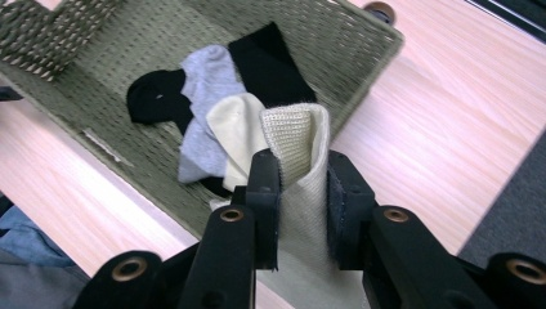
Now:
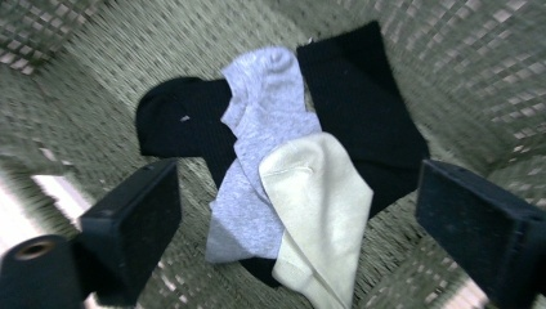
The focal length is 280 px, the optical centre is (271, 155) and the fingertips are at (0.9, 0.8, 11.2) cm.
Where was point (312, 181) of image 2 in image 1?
[239, 120]
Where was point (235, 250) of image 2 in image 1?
[196, 172]
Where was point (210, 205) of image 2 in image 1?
[179, 148]
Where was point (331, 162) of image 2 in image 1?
[251, 108]
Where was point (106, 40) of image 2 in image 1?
[102, 54]
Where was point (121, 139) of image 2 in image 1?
[118, 117]
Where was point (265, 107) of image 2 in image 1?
[209, 82]
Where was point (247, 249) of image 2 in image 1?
[205, 170]
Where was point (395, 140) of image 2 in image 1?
[294, 93]
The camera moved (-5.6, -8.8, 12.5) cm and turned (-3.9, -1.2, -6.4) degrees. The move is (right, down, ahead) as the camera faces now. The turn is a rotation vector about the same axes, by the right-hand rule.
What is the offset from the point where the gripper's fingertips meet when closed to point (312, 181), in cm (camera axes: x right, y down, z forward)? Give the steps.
Same point in image 1: (239, 120)
Lens distortion: small
Corrected for the turn = (239, 120) rotated by (3.9, 1.2, 6.4) degrees = (250, 98)
Parallax in y = 98 - 181 = -83 px
Pixels from centre = 98 - 155 = -57 px
Depth = (focal length × move down - pixels from centre × move ahead) / parallax = (280 × (-8.8) - (-57) × 12.5) / (-83) = (-2464 - (-712.5)) / (-83) = -1751.5 / (-83) = 21.1 cm
Right of the camera = (x - centre x) × depth / focal length = (312 - 271) × 21.1 / 280 = 3.1 cm
Down from the camera = (y - centre y) × depth / focal length = (181 - 155) × 21.1 / 280 = 2.0 cm
From the fingertips = (right, down, depth) - fingertips = (3.1, 2.0, 21.1) - (0.9, 0.8, 11.2) = (2.2, 1.2, 9.9) cm
Between the fingers? no
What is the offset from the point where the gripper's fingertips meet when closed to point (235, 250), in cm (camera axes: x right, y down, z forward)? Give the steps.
Same point in image 1: (196, 172)
Lens distortion: small
Corrected for the turn = (196, 172) rotated by (3.9, 1.2, 6.4) degrees = (202, 145)
Parallax in y = 145 - 250 = -105 px
Pixels from centre = 145 - 155 = -10 px
Depth = (focal length × move down - pixels from centre × move ahead) / parallax = (280 × (-8.8) - (-10) × 12.5) / (-105) = (-2464 - (-125)) / (-105) = -2339 / (-105) = 22.3 cm
Right of the camera = (x - centre x) × depth / focal length = (235 - 271) × 22.3 / 280 = -2.9 cm
Down from the camera = (y - centre y) × depth / focal length = (250 - 155) × 22.3 / 280 = 7.6 cm
From the fingertips = (right, down, depth) - fingertips = (-2.9, 7.6, 22.3) - (0.9, 0.8, 11.2) = (-3.8, 6.8, 11.1) cm
Between the fingers? no
